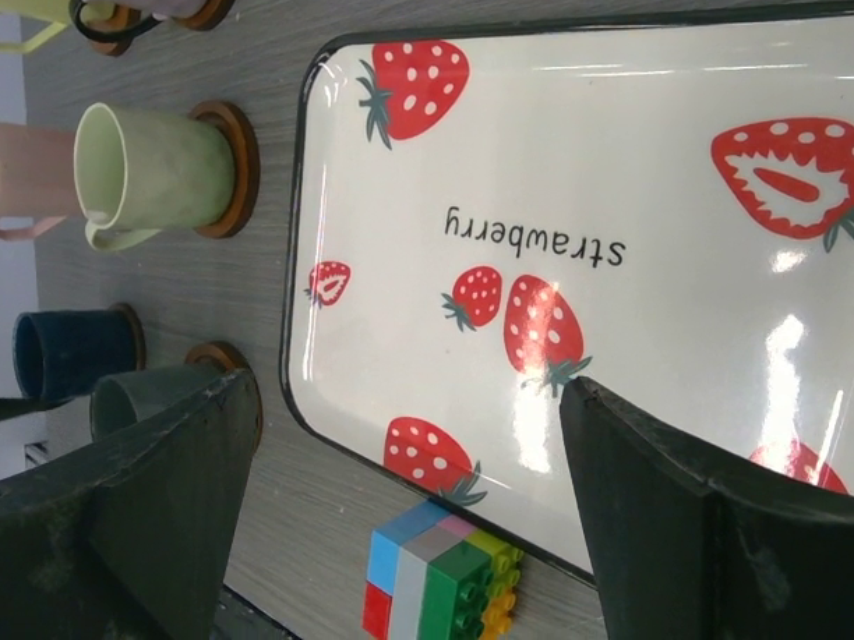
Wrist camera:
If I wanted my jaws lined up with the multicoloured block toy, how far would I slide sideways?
0.5 inches right
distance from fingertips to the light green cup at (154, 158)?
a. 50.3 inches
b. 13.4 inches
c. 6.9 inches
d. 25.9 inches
b
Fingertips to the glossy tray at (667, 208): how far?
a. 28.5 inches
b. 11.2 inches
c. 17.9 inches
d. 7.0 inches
d
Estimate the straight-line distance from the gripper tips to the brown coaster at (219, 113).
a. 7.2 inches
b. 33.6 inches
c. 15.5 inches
c
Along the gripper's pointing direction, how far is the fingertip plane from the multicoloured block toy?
0.3 inches
